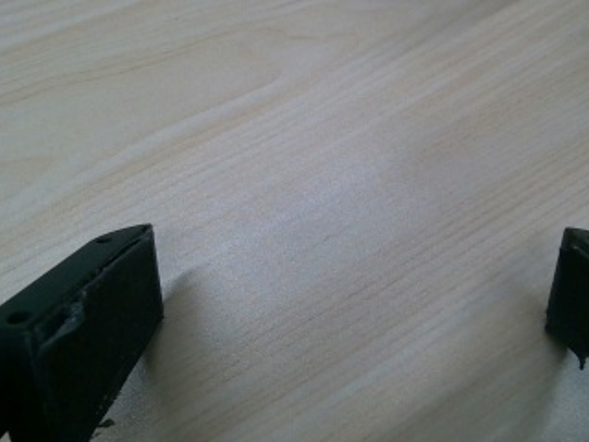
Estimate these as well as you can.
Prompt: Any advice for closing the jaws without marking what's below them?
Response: Close slowly, don't press down.

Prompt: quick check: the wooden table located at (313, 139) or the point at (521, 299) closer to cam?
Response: point at (521, 299)

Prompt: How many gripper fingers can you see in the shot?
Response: Two gripper fingers are visible.

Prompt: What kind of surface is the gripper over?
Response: It's a pale surface with a wood-grain pattern.

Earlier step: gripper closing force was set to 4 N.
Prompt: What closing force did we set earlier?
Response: 4 N

